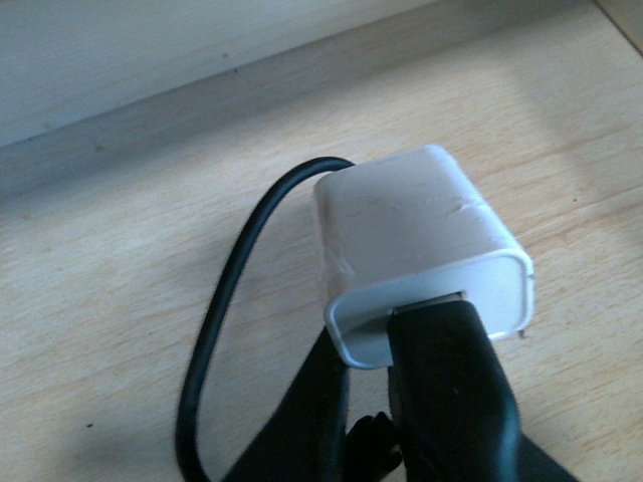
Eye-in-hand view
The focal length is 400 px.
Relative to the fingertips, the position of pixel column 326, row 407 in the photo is lower.
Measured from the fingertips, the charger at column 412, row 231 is 3 centimetres away.
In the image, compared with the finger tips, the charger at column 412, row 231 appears higher.
